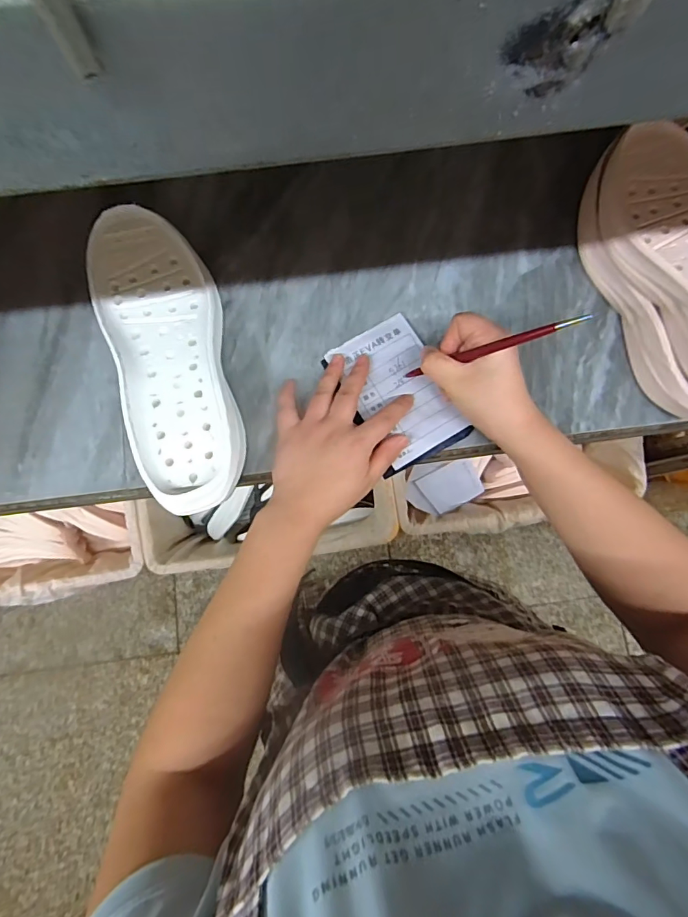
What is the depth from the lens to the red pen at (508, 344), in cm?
36.9
